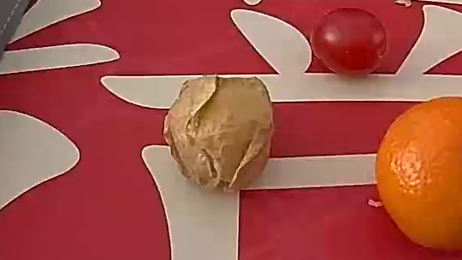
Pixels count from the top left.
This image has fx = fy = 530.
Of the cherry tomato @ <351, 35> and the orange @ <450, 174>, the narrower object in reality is the cherry tomato.
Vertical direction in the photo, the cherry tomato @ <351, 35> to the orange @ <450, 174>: down.
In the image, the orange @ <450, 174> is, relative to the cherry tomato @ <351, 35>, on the right.
